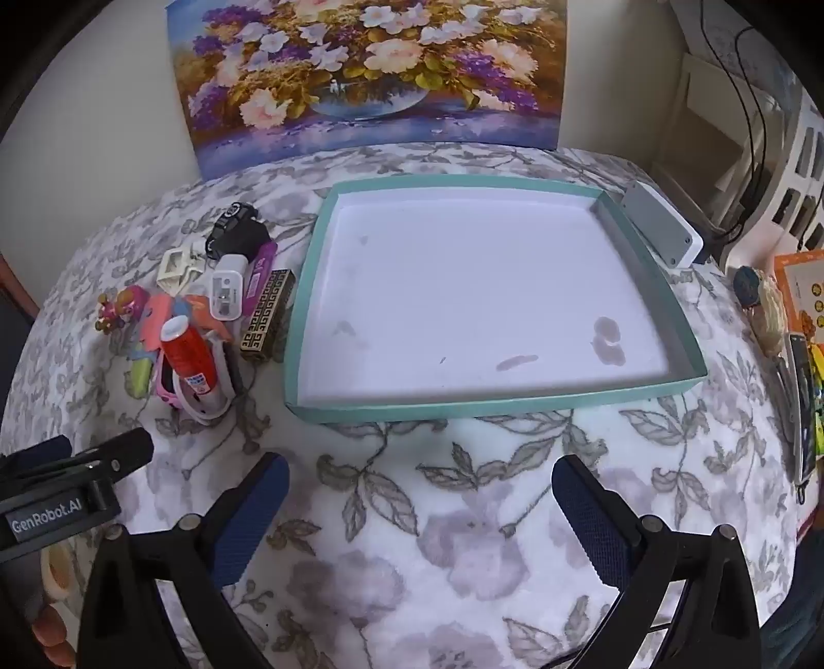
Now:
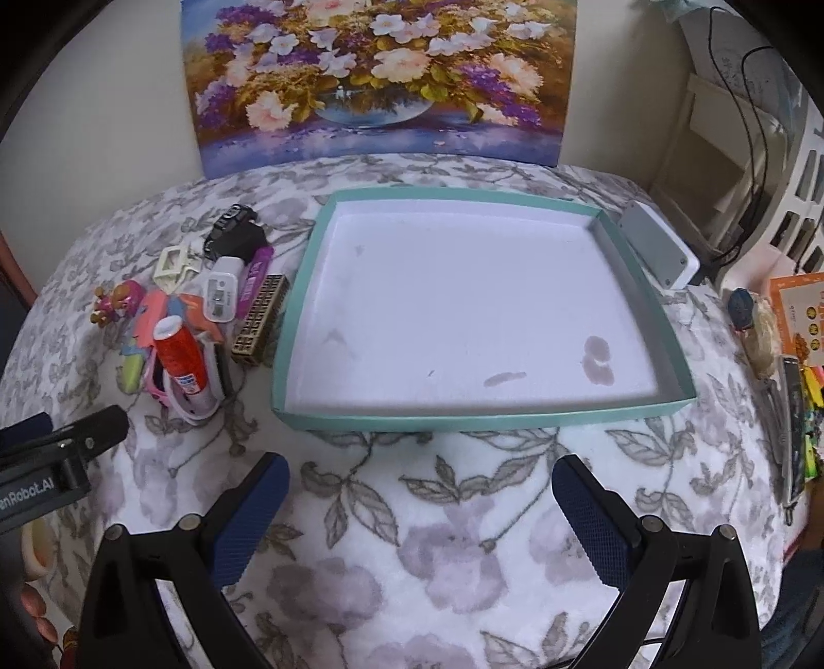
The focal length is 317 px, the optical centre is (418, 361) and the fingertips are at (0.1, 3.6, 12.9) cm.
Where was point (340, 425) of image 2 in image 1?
[354, 417]
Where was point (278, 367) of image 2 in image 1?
[288, 362]
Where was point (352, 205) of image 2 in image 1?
[353, 196]
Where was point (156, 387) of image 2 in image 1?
[166, 390]
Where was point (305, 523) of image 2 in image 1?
[323, 517]
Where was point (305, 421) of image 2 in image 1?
[319, 414]
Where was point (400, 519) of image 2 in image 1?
[419, 508]
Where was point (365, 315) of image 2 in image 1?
[374, 305]
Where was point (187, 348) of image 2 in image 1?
[195, 347]
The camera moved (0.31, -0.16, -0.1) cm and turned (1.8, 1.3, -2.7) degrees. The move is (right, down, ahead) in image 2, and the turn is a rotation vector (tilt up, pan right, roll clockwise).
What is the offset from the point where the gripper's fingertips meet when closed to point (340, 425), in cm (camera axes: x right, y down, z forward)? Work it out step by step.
In image 1: (354, 417)
Lens distortion: small
With the camera's turn undone = (354, 417) rotated by (-1.8, -1.3, 2.7) degrees = (343, 424)
Parallax in x = 343 - 340 = 3 px, too small to triangulate
Depth ≈ 17.2 cm
Right of the camera ≈ -4.4 cm
Down from the camera ≈ 3.6 cm
Offset = (right, down, depth) - fingertips = (-4.4, 3.6, 17.2) - (0.1, 3.6, 12.9) = (-4.5, 0.0, 4.3) cm
Between the fingers? no
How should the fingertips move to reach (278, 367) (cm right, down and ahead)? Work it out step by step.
In image 1: (288, 362)
Lens distortion: small
With the camera's turn undone = (288, 362) rotated by (-1.8, -1.3, 2.7) degrees = (279, 366)
Parallax in x = 279 - 278 = 1 px, too small to triangulate
Depth ≈ 18.0 cm
Right of the camera ≈ -8.6 cm
Down from the camera ≈ 0.4 cm
Offset = (right, down, depth) - fingertips = (-8.6, 0.4, 18.0) - (0.1, 3.6, 12.9) = (-8.7, -3.2, 5.1) cm
Between the fingers? no
